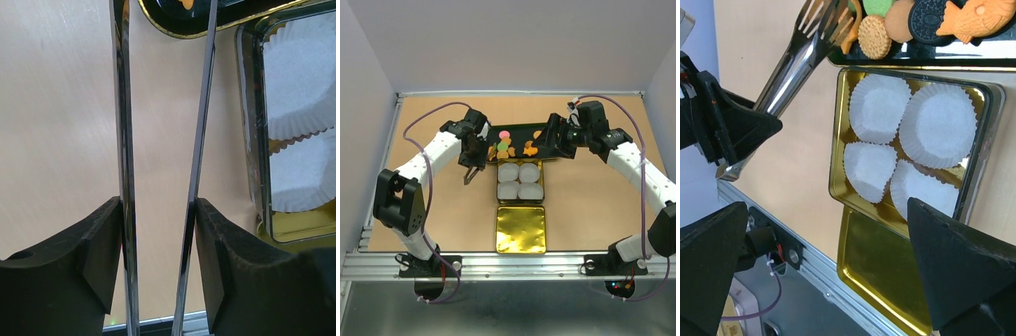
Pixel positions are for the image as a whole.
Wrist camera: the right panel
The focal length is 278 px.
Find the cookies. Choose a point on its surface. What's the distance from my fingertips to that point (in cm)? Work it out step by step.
Where the fingertips would meet: at (826, 205), depth ≈ 14.9 cm
Cookies: at (874, 35), depth ≈ 31.2 cm
Forward = object depth − fingertip depth = 31.2 − 14.9 = 16.3 cm
Right of the fingertips ≈ 5.0 cm
Down from the fingertips ≈ -17.1 cm
Distance = √(forward² + right² + down²) = √(16.3² + 5.0² + (-17.1)²) = 24.1 cm
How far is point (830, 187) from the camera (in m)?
0.381
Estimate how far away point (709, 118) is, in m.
0.273
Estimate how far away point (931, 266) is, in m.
0.110
